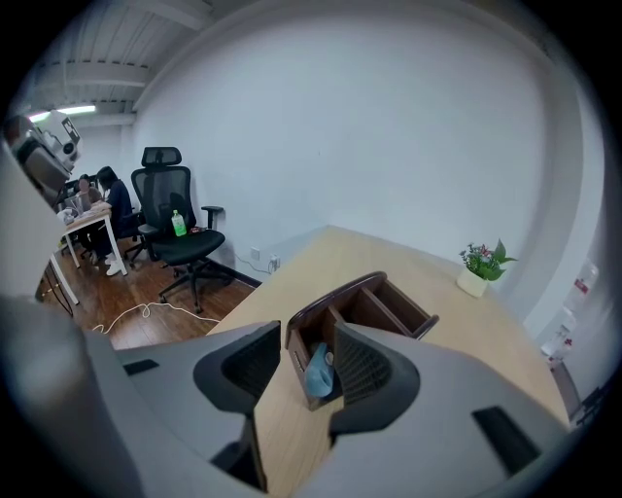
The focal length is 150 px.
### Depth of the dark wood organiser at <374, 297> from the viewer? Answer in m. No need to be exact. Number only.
0.17

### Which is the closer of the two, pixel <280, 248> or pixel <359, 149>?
pixel <359, 149>

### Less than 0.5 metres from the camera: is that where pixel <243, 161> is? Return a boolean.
False

